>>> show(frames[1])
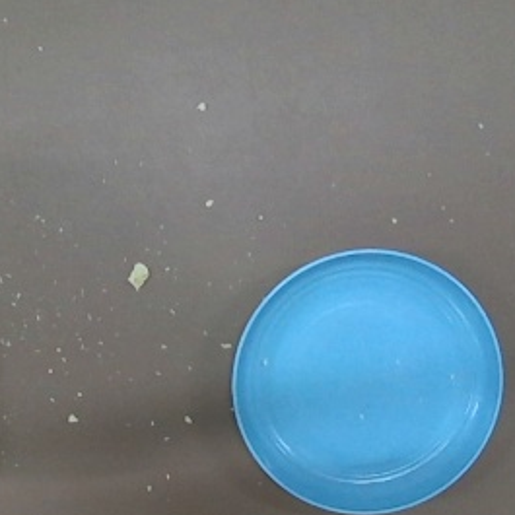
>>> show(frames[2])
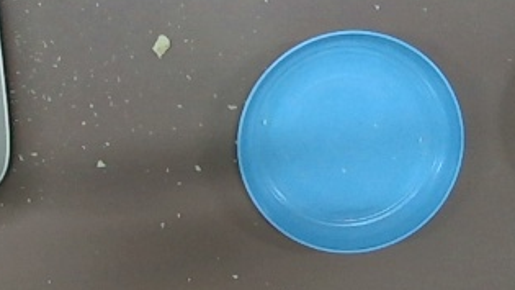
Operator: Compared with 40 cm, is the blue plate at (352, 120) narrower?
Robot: yes
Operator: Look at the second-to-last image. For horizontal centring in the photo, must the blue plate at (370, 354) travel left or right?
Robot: left
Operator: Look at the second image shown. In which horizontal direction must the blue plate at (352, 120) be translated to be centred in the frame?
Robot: left
